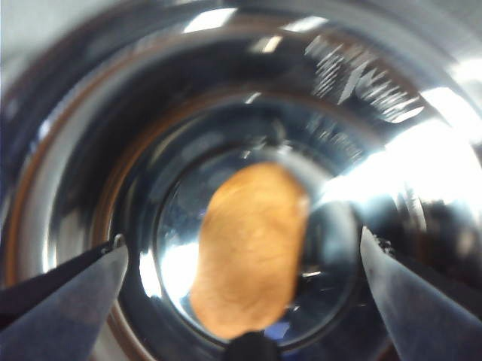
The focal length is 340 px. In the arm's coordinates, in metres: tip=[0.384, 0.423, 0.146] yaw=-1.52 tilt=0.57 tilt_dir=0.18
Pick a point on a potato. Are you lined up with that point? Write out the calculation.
Potato: at (250, 247)
Where the gripper would land: (250, 245)
Offset right in the image ≈ 0.000 m
Offset up in the image ≈ -0.002 m
Image right, in the arm's axes = (cos(yaw), sin(yaw)) = (cos(-1.52), sin(-1.52)) = (0.051, -0.999)
Image up, in the arm's axes = (-sin(yaw), cos(yaw)) = (0.999, 0.051)
Move = offset right * image right + offset up * image up = 0.000 * (0.051, -0.999) + (-0.002) * (0.999, 0.051) = (-0.002, 0.000) m
Goal = tip + move = (0.384, 0.423) + (-0.002, 0.000) = (0.382, 0.423) m
Length of the move = sqrt((-0.002)^2 + 0.000^2) = 0.002 m
Lined up (within 0.02 m)? 0.002 < 0.02, so yes
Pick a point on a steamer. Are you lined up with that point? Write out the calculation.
Steamer: at (377, 97)
Where the gripper would land: (250, 245)
Offset right in the image ≈ 0.062 m
Offset up in the image ≈ 0.072 m
Image right, in the arm's axes = (cos(yaw), sin(yaw)) = (cos(-1.52), sin(-1.52)) = (0.051, -0.999)
Image up, in the arm's axes = (-sin(yaw), cos(yaw)) = (0.999, 0.051)
Move = offset right * image right + offset up * image up = 0.062 * (0.051, -0.999) + 0.072 * (0.999, 0.051) = (0.075, -0.058) m
Goal = tip + move = (0.384, 0.423) + (0.075, -0.058) = (0.459, 0.365) m
Length of the move = sqrt(0.075^2 + (-0.058)^2) = 0.095 m
Lined up (within 0.02 m)? 0.095 >= 0.02, so no
